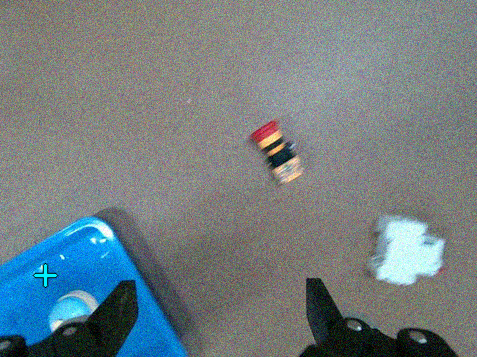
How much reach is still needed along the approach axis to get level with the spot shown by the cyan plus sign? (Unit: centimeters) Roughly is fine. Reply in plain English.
Something like 26 centimetres.
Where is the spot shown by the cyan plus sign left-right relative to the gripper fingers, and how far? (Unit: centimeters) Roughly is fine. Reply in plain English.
28 centimetres left to line up with the spot shown by the cyan plus sign.
